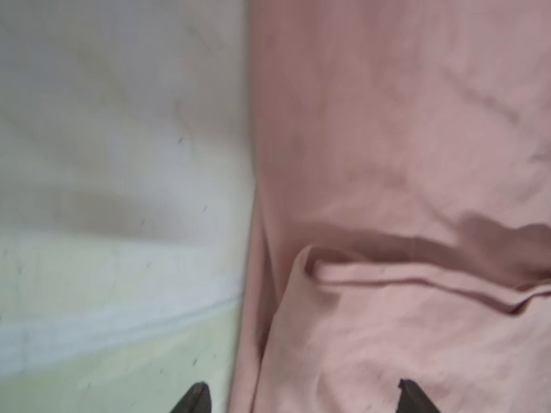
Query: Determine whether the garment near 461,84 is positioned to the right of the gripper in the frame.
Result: yes
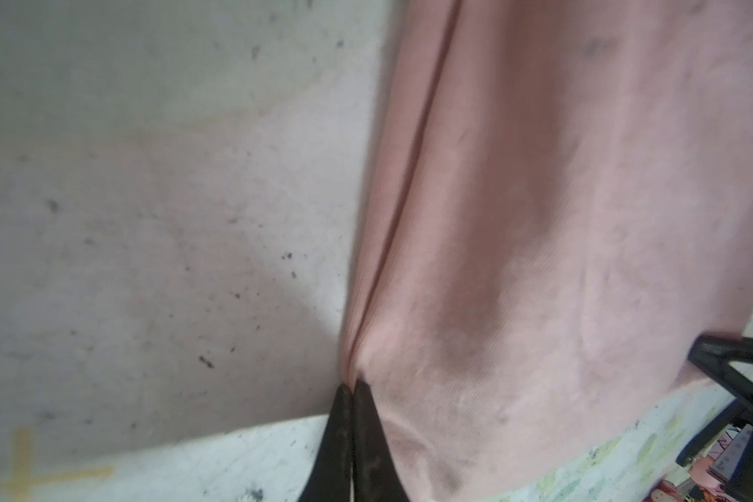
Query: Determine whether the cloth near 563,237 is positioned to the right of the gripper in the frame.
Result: yes
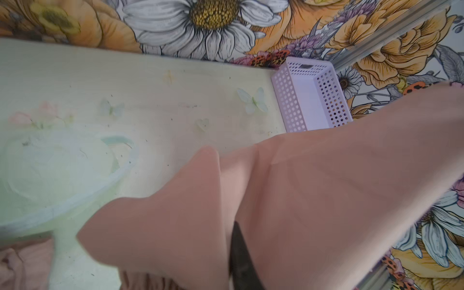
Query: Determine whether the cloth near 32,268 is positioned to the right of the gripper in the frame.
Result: no
